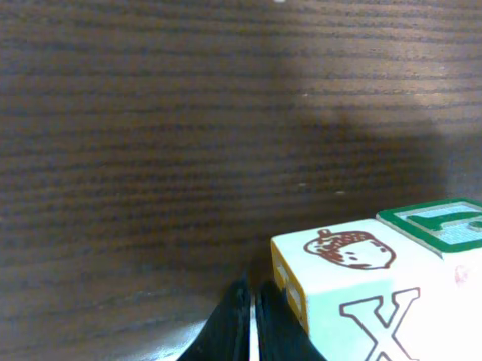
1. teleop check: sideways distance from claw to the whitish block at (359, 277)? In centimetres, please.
right by 2.4 centimetres
